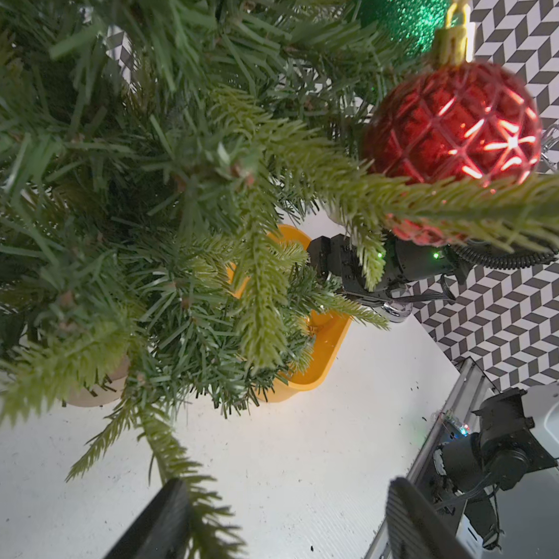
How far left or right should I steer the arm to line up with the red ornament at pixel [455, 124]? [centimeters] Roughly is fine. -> right by 5
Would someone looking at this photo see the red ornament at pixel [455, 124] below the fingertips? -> no
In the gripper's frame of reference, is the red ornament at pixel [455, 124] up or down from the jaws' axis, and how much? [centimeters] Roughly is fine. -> up by 8
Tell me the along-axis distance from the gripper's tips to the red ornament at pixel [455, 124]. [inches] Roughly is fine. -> 2
